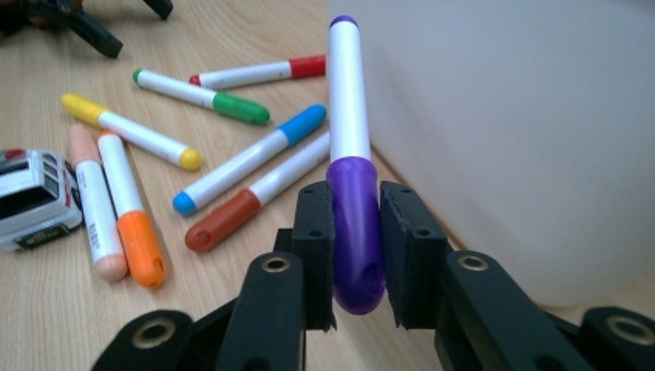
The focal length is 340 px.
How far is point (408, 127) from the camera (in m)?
0.199
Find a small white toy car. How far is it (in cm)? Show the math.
Pixel: (31, 198)
Edges: (41, 150), (41, 243)
Apparent size = 243 - 150 = 93 px
Physical size ≈ 5.3 cm
Distance from the camera = focal length * physical size / apparent size = 340 * 5.3 / 93 = 19.4 cm
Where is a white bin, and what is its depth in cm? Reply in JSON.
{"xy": [526, 132], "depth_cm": 13.2}
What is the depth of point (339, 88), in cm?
15.8
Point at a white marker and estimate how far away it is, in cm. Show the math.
Pixel: (351, 146)
Edges: (330, 166), (373, 163)
Apparent size = sqrt((373 - 330)^2 + (166 - 163)^2) = 43 px
Physical size ≈ 1.5 cm
Distance from the camera = focal length * physical size / apparent size = 340 * 1.5 / 43 = 11.9 cm
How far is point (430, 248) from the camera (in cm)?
7.3
